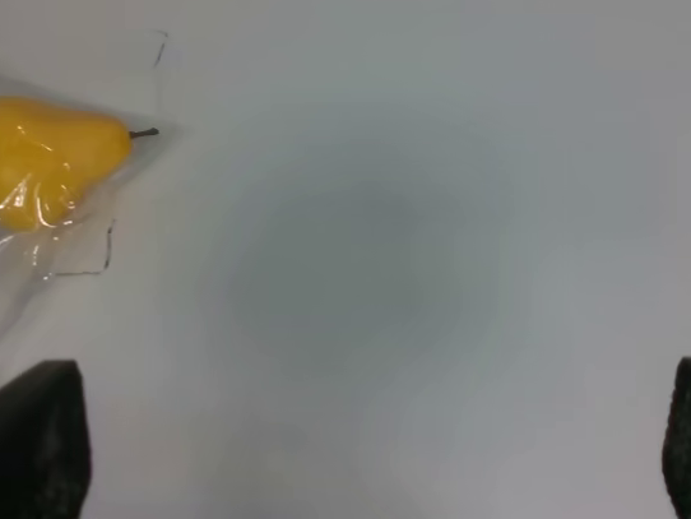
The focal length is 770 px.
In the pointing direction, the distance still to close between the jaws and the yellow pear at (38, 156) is 31.4 cm.
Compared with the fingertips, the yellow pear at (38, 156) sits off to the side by 17.6 cm to the left.
